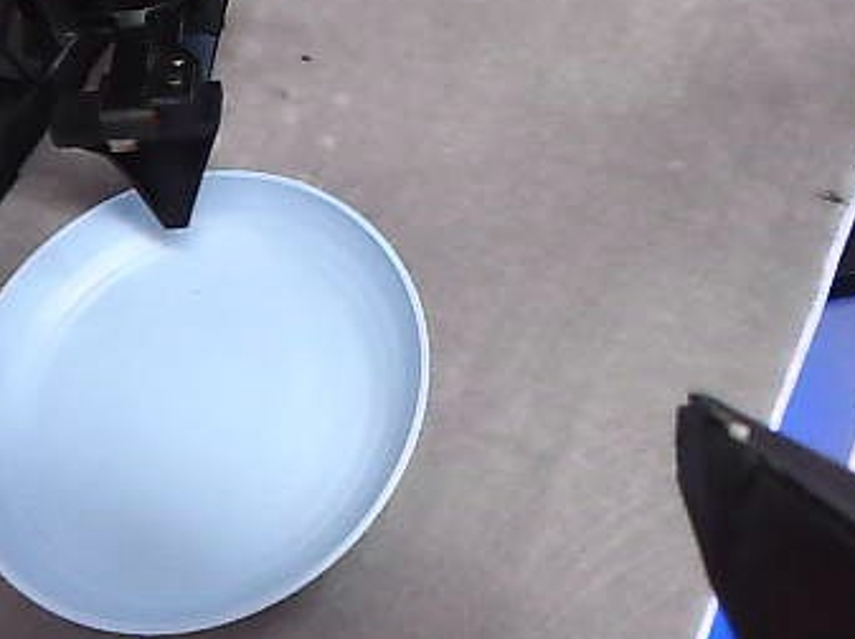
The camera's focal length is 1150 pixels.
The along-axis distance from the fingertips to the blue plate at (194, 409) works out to 31 cm.
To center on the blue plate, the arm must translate left.
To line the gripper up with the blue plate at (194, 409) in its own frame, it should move 4 cm to the left and 18 cm down.
